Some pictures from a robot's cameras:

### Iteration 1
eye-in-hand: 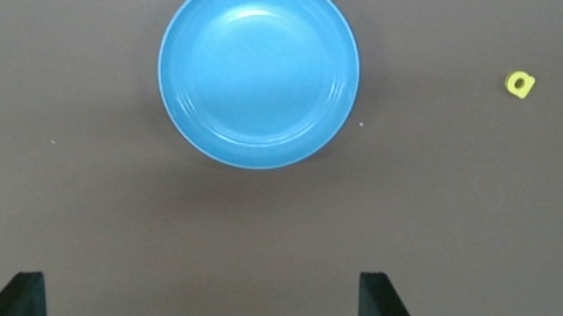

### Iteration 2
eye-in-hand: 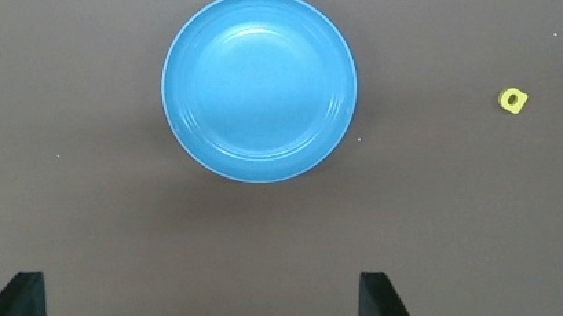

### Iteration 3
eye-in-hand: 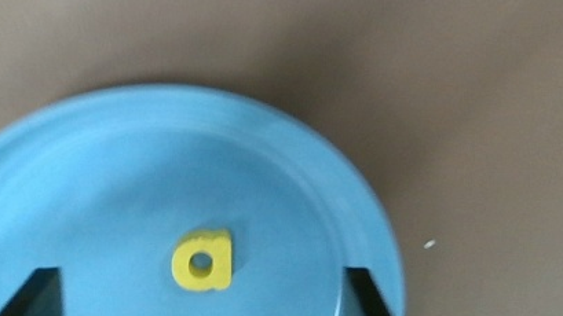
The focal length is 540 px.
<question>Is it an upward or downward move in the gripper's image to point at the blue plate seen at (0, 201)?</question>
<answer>up</answer>
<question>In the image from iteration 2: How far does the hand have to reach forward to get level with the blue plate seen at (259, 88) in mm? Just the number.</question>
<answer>402</answer>
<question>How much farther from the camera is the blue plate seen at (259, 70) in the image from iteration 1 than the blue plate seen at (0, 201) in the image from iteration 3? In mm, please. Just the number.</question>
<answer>336</answer>
